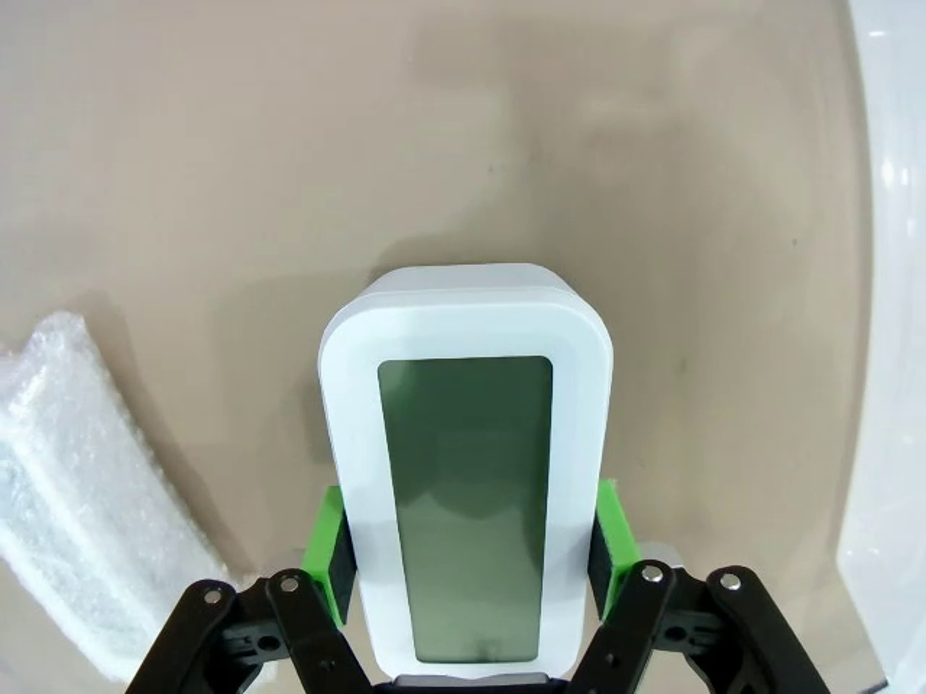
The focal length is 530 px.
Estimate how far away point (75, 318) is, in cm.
15.5
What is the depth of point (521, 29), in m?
0.13
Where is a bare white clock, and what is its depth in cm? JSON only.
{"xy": [463, 434], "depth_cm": 11.3}
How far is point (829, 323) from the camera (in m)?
0.17
